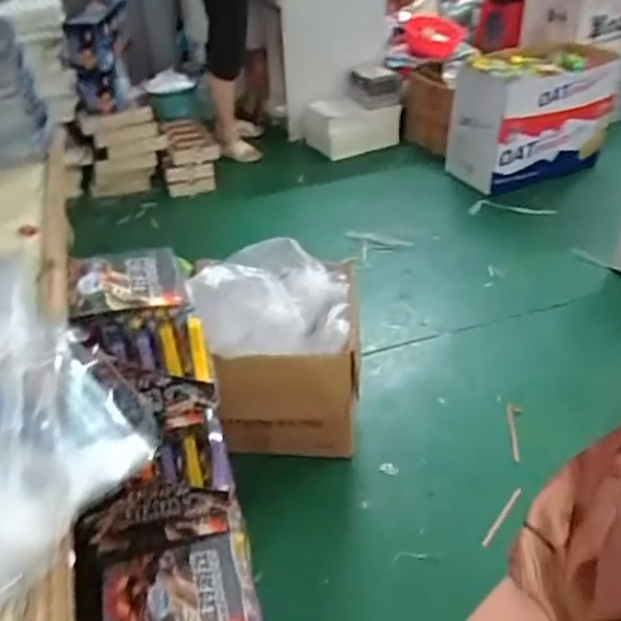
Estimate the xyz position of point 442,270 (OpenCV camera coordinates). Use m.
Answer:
(0.398, -0.123, 1.873)

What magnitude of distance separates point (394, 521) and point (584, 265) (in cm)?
98.5

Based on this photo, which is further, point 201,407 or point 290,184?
point 290,184

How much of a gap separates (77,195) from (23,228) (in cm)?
149.5

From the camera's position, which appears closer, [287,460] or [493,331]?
[287,460]

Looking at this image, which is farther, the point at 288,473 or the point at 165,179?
the point at 165,179

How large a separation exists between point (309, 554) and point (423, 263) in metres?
1.01

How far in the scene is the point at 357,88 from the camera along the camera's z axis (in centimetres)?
245.4

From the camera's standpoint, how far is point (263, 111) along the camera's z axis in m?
2.80

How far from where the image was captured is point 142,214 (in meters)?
2.30

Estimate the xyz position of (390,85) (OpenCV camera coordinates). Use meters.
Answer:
(0.323, -0.918, 2.473)

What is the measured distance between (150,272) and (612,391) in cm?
114.6

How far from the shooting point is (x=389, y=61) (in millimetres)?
2540

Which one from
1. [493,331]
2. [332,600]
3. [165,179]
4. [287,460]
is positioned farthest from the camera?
[165,179]

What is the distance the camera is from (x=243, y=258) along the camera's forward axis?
127.5 cm

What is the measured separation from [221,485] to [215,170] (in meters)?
1.63

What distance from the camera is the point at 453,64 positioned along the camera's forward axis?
2369 mm

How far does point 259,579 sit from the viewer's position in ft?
3.69

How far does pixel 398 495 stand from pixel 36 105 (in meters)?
1.04

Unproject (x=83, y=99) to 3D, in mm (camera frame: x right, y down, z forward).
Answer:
(-816, -759, 2132)

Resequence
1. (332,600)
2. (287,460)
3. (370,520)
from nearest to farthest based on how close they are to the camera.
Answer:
1. (332,600)
2. (370,520)
3. (287,460)

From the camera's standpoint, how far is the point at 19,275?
798 millimetres

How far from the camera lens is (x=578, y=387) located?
4.923 ft
